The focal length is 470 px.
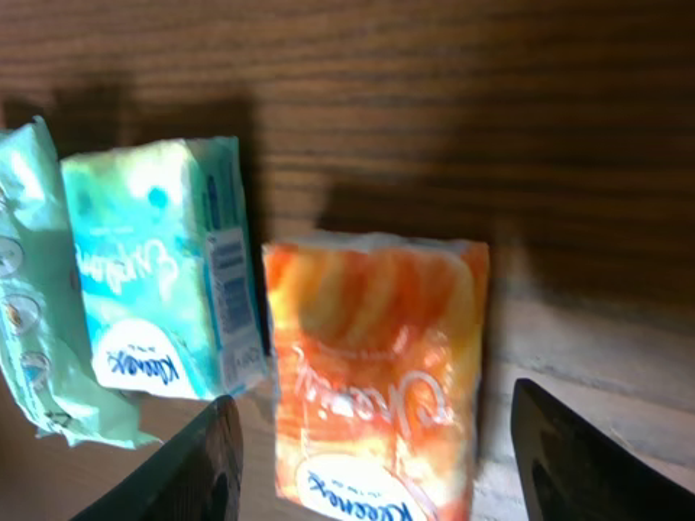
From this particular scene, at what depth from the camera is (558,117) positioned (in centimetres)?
10.6

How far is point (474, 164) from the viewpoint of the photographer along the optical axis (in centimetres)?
11.6

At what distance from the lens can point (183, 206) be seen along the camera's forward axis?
4.87 inches

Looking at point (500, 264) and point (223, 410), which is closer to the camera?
point (223, 410)

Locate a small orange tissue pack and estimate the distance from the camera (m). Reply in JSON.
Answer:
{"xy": [375, 362], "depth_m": 0.102}

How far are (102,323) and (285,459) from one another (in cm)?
6.9

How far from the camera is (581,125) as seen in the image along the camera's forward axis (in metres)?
0.10

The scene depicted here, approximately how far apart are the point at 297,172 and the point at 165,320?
5.6 centimetres

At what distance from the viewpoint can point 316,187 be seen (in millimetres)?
137

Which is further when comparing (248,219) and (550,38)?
(248,219)

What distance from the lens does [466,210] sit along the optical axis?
0.12m

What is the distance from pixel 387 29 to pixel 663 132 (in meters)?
0.07

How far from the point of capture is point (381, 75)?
0.12 m

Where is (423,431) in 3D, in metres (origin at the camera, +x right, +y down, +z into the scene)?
(0.017, 0.037, 0.101)

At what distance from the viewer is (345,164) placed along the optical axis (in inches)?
5.18

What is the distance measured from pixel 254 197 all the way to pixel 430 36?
0.226ft

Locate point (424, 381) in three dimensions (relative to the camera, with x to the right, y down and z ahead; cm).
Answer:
(1.7, 2.6, 10.0)

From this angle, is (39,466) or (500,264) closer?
(500,264)
